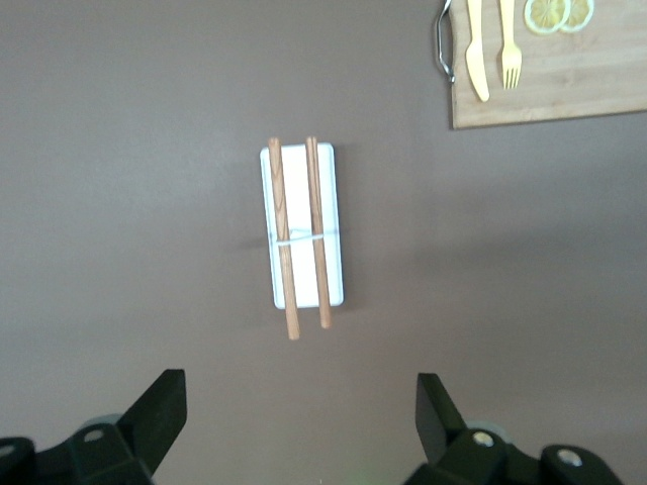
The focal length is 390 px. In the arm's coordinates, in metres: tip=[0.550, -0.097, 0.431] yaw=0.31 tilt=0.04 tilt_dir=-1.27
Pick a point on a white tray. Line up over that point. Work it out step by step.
White tray: at (301, 223)
Where the gripper would land: (318, 262)
Error right in the picture ~ -0.026 m
Error up in the picture ~ 0.043 m
Picture right, in the arm's axes = (cos(yaw), sin(yaw)) = (cos(0.31), sin(0.31)) = (0.952, 0.305)
Picture up, in the arm's axes = (-sin(yaw), cos(yaw)) = (-0.305, 0.952)
Move = error right * picture right + error up * picture up = -0.026 * (0.952, 0.305) + 0.043 * (-0.305, 0.952) = (-0.038, 0.033) m
Target = tip + move = (0.550, -0.097) + (-0.038, 0.033) = (0.512, -0.064) m
Distance to move = sqrt((-0.038)**2 + 0.033**2) = 0.050 m
Lined up before the move (within 0.02 m)? 0.050 >= 0.02, so no
